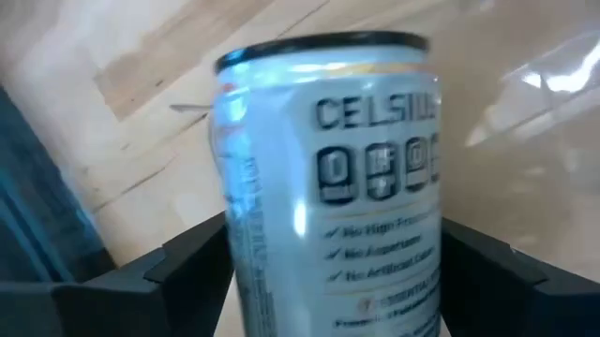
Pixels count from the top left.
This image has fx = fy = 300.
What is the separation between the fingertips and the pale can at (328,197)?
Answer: ~5 centimeters
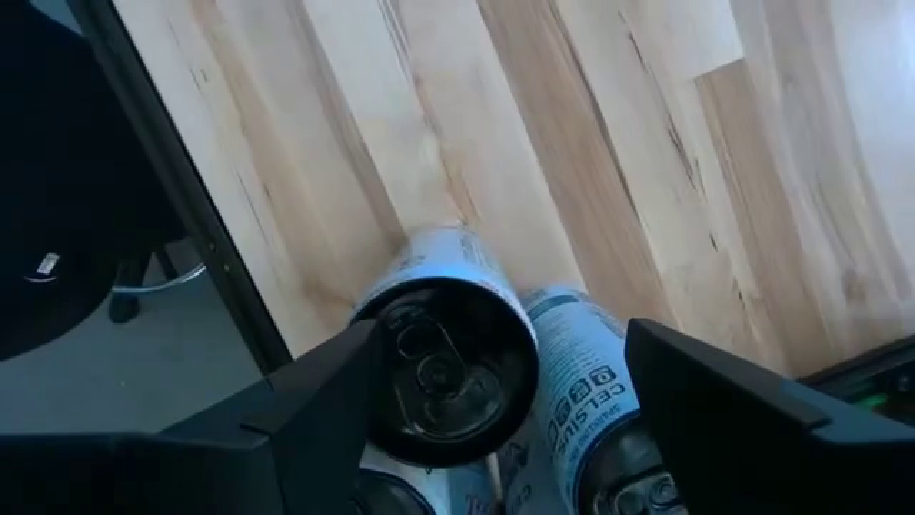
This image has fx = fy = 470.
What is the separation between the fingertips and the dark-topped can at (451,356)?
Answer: ~2 centimeters
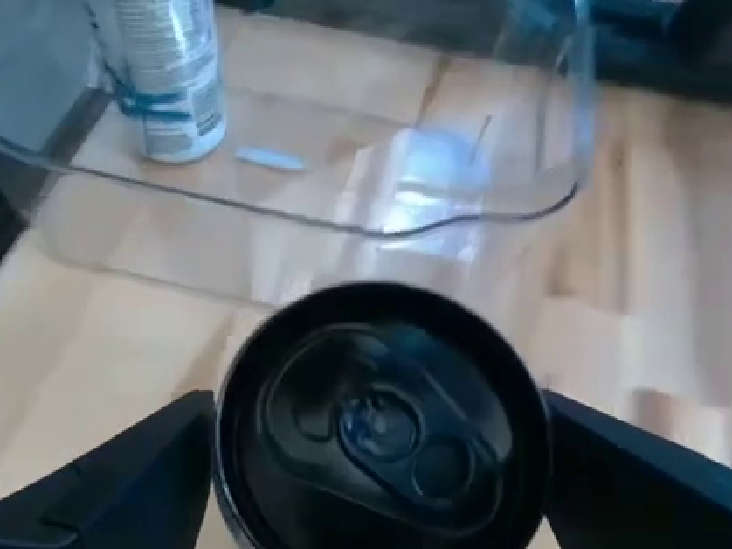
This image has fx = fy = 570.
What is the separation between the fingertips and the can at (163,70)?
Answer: ~22 centimeters
